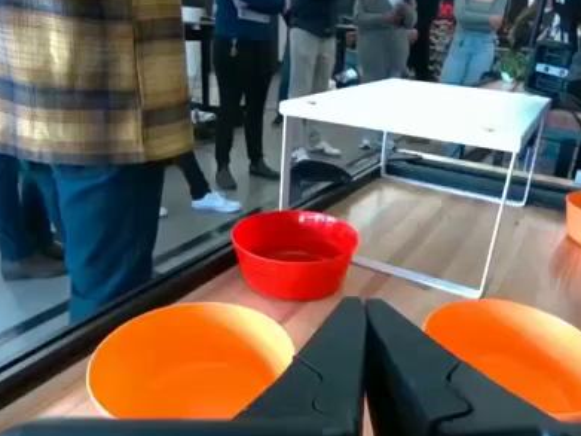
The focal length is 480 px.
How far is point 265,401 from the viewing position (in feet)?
0.200

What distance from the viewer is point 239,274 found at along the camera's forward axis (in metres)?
0.481

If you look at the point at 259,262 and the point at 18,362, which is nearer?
the point at 18,362

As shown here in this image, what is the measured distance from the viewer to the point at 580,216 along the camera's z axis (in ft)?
1.862

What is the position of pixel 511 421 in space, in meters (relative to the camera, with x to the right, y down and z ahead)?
(0.026, 0.024, 0.054)

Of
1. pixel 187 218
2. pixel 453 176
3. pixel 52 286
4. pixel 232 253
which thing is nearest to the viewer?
pixel 232 253

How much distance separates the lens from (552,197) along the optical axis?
0.695 m

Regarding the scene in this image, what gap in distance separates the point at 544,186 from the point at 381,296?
1.446 ft

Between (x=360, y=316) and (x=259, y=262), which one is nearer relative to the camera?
(x=360, y=316)

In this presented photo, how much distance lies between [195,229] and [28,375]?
200.7cm

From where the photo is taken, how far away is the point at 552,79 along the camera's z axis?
528 millimetres

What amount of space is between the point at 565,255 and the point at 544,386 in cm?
27.4

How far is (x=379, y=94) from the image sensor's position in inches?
23.13

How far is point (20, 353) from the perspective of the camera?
0.338m

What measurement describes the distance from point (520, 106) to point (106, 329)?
0.494 metres

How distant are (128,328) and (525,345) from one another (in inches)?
11.11

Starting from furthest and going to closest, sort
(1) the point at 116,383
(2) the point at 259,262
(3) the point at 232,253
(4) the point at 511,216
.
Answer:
(4) the point at 511,216 > (3) the point at 232,253 > (2) the point at 259,262 > (1) the point at 116,383

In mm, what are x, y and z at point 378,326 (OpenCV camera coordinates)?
(16, 20, 87)

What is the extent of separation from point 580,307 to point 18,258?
1940 mm

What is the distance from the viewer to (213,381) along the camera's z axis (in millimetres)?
332

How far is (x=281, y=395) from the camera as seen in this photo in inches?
2.45

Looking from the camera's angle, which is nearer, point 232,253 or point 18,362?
point 18,362

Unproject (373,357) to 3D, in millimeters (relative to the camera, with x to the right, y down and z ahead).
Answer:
(15, 25, 85)
